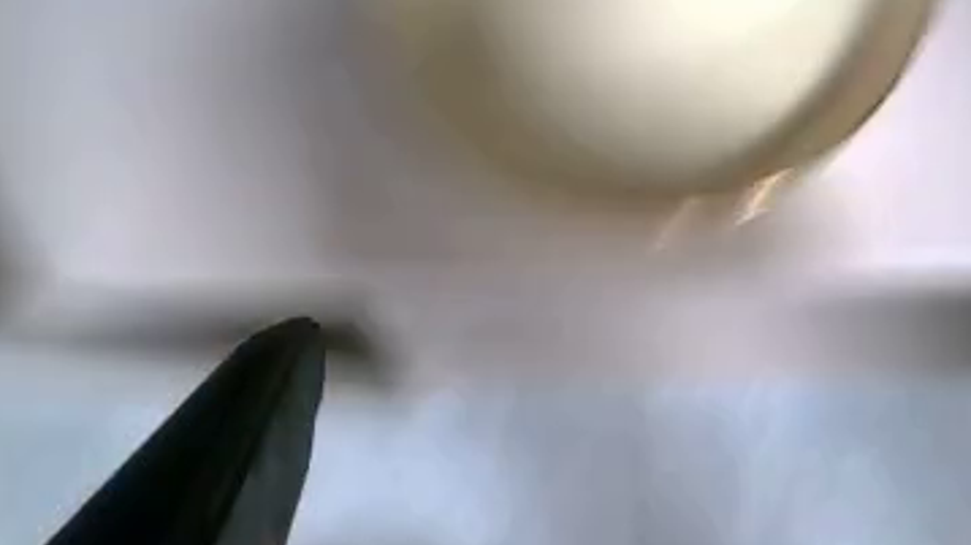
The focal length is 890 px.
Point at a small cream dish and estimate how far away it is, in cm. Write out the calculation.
Location: (657, 20)
Endpoints: (389, 51), (915, 51)
Size in the image = 915 − 389 = 526 px
True size ≈ 14.8 cm
Depth = focal length × true size ÷ size in the image = 890 × 14.8 ÷ 526 = 25.0 cm
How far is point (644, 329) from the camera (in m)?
0.550
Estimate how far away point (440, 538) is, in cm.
68.1
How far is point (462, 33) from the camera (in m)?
0.256
